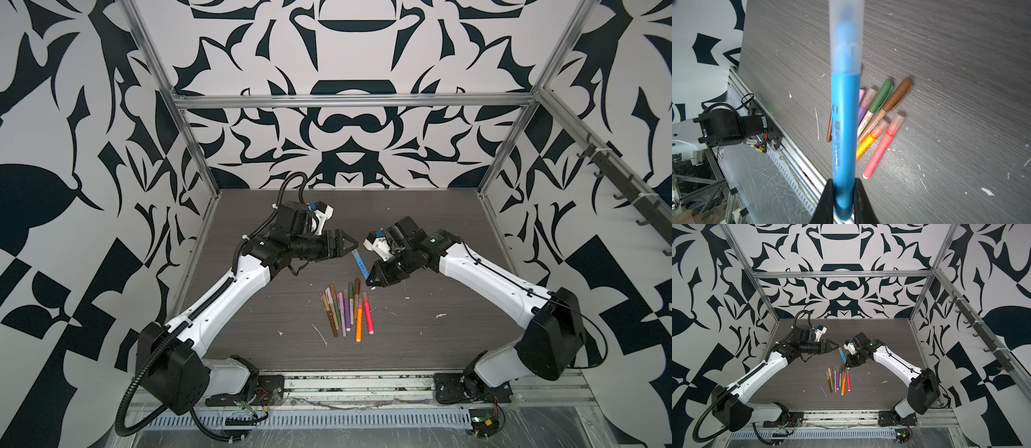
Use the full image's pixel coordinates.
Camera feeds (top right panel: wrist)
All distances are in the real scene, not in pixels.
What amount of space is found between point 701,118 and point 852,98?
0.416 metres

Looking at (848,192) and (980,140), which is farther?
(980,140)

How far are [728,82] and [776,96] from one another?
351 mm

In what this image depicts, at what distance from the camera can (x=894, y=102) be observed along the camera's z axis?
0.673 feet

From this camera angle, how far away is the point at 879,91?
217mm

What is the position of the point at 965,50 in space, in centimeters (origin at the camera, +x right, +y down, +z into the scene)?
(15.6, -7.5, 16.4)

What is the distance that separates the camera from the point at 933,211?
7.88 inches

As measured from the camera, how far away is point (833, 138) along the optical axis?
71mm

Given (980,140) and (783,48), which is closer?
(980,140)

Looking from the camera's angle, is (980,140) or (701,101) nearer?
(980,140)

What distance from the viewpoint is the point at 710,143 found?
11.54 inches

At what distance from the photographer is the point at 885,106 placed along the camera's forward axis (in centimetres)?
21.4

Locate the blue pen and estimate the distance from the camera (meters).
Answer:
(844, 135), 0.067 meters

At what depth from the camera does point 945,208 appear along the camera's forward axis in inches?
7.54

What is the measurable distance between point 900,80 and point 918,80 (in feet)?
0.084

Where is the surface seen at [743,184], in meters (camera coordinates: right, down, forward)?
(-0.485, 0.318, 0.595)

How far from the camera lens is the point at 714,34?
1.499 feet

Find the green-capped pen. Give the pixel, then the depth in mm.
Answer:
(874, 107), 223 mm

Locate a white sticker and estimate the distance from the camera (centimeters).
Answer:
(751, 142), 39.8 centimeters

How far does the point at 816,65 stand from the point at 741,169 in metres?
0.619
